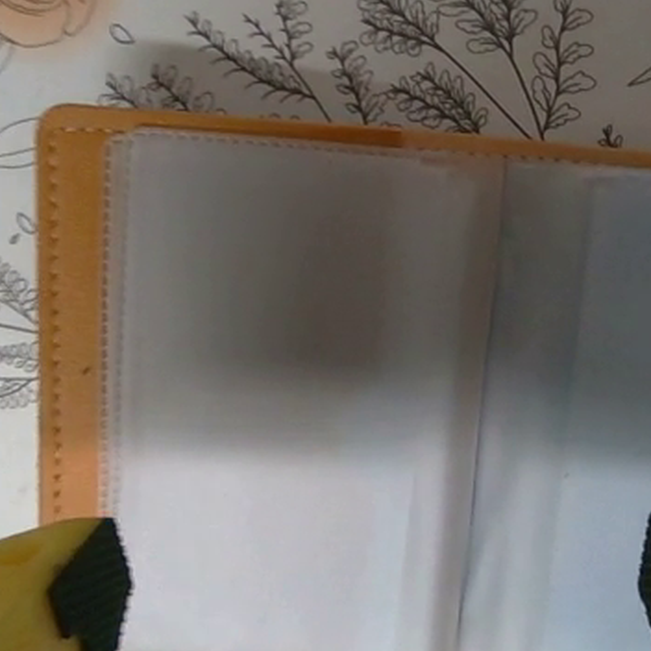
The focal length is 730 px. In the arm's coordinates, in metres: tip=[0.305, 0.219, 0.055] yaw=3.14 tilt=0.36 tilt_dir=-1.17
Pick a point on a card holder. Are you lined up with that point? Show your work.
Card holder: at (298, 385)
Spot straight below the gripper: (409, 461)
Offset right in the picture ≈ -0.018 m
Offset up in the picture ≈ 0.013 m
Picture right, in the arm's axes = (cos(yaw), sin(yaw)) = (cos(3.14), sin(3.14)) = (-1.000, 0.002)
Picture up, in the arm's axes = (-sin(yaw), cos(yaw)) = (-0.002, -1.000)
Move = offset right × picture right + offset up × picture up = -0.018 × (-1.000, 0.002) + 0.013 × (-0.002, -1.000) = (0.018, -0.013) m
New position = tip + move = (0.305, 0.219) + (0.018, -0.013) = (0.323, 0.206) m
Length of the move = √(0.018² + (-0.013)²) = 0.022 m
Lined up (within 0.02 m)? 0.022 ≥ 0.02, so no
